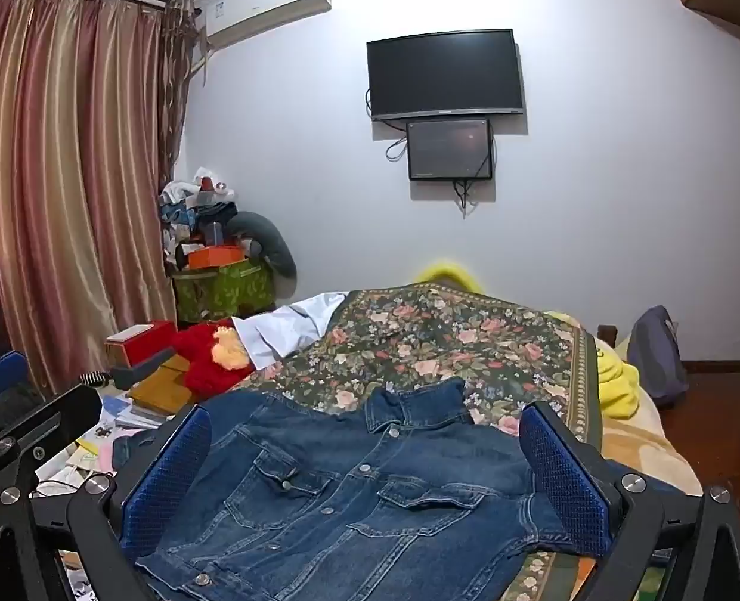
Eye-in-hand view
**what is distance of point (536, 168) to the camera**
Around 1.53 meters

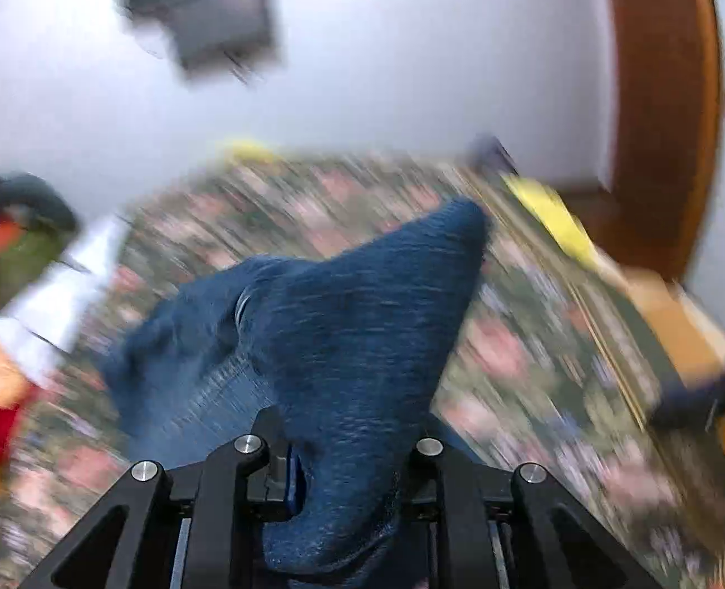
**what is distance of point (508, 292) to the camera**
Around 0.31 meters

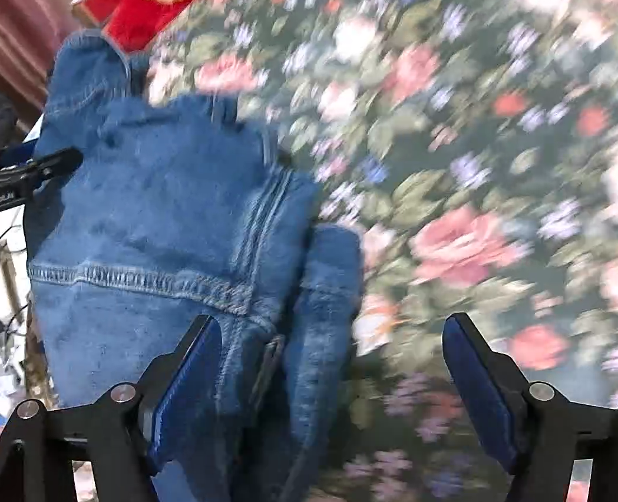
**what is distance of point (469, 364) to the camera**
Around 0.09 meters

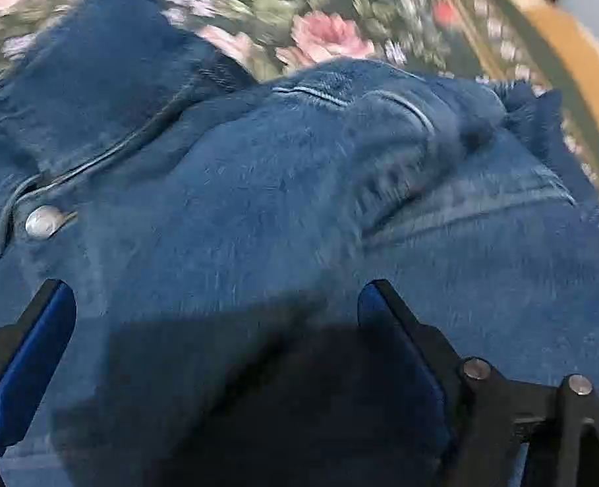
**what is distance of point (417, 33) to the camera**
Around 0.23 meters

